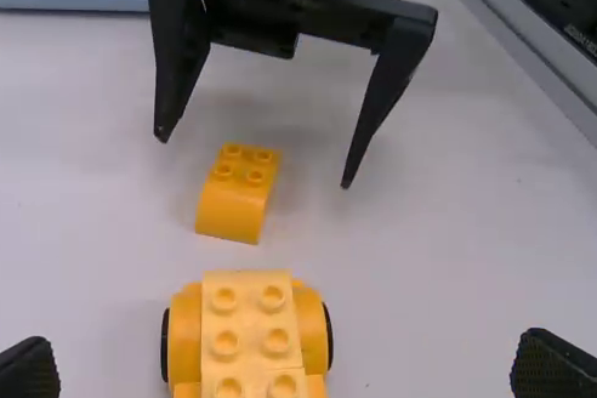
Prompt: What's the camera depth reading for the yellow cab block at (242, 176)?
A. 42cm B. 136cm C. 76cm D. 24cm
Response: D. 24cm

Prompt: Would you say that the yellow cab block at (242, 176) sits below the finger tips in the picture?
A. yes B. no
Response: B. no

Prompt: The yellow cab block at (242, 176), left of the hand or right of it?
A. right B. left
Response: B. left

